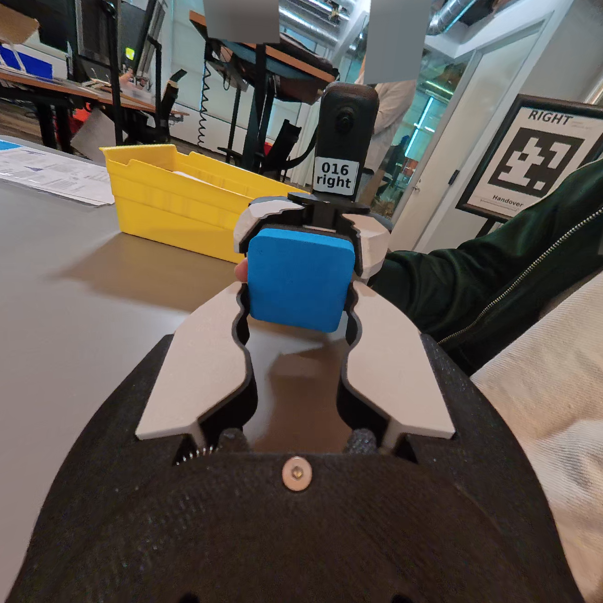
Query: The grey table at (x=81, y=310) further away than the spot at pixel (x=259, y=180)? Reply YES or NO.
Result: NO
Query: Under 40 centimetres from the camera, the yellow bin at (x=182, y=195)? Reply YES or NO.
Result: YES
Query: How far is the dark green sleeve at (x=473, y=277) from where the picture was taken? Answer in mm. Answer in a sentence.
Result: The camera is separated from the dark green sleeve at (x=473, y=277) by 360 millimetres.
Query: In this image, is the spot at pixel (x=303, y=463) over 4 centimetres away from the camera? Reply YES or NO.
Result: YES
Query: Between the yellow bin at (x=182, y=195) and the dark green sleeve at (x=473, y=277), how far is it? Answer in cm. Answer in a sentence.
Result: Taking depth into account, the dark green sleeve at (x=473, y=277) and the yellow bin at (x=182, y=195) are 40.9 centimetres apart.
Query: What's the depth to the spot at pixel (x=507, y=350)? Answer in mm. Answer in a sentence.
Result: The estimated depth of the spot at pixel (x=507, y=350) from the camera is 280 millimetres.
